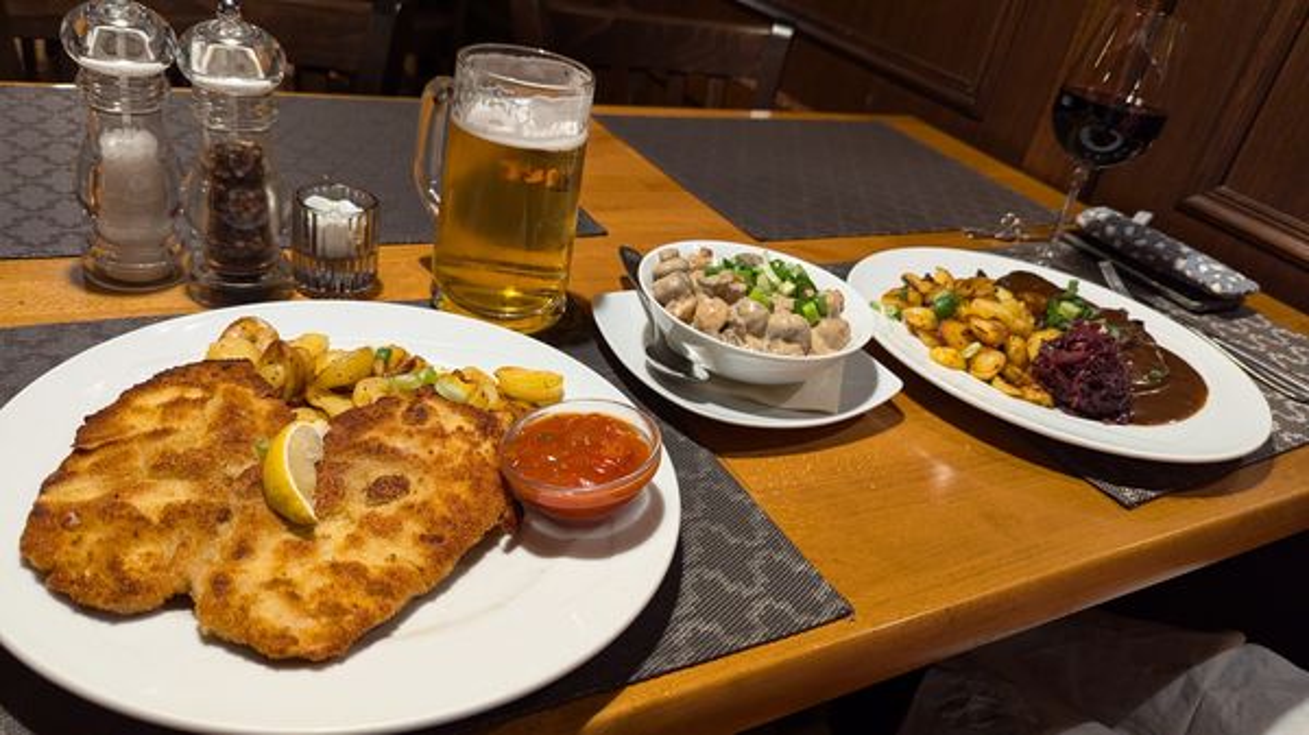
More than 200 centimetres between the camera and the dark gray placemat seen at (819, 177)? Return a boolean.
false

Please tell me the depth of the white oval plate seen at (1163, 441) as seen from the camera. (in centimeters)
~71.9 centimetres

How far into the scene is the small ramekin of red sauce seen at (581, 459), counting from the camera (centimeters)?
~56.8 centimetres

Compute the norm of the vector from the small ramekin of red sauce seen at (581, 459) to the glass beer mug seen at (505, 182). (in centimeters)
~19.7 centimetres

